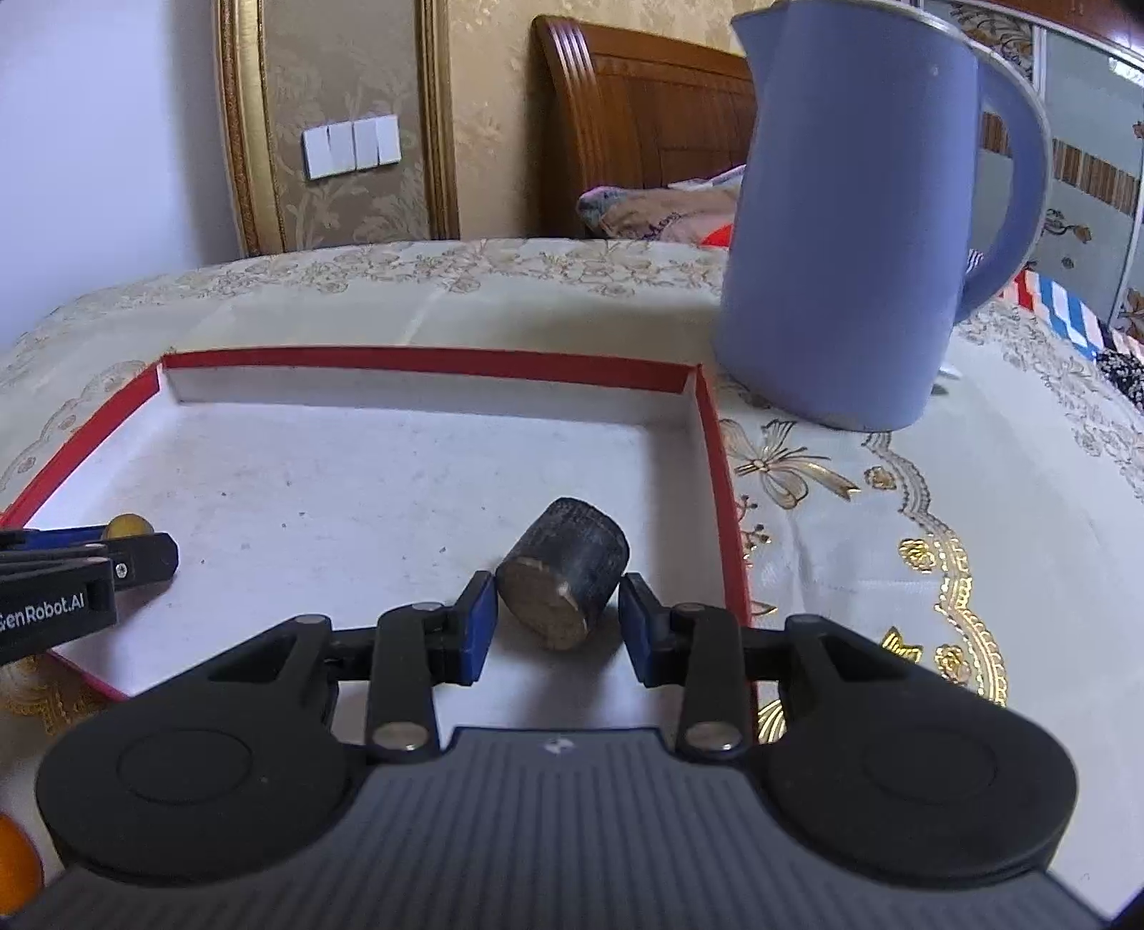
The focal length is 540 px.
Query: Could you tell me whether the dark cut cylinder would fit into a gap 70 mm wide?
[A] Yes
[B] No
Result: A
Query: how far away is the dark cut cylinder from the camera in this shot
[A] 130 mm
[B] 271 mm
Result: A
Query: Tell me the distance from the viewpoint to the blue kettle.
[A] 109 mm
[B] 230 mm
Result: B
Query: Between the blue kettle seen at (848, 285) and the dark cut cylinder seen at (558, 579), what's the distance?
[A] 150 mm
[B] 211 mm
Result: B
